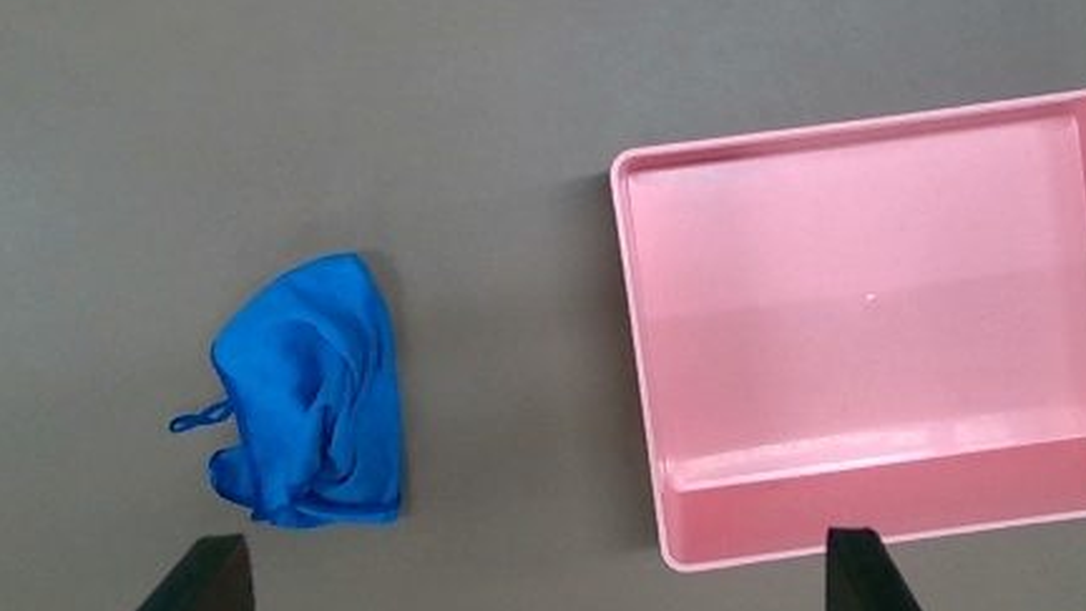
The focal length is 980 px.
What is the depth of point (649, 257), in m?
0.647
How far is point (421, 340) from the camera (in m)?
0.655
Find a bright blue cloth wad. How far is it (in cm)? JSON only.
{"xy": [310, 393], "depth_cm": 62.1}
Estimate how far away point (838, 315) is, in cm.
64.7
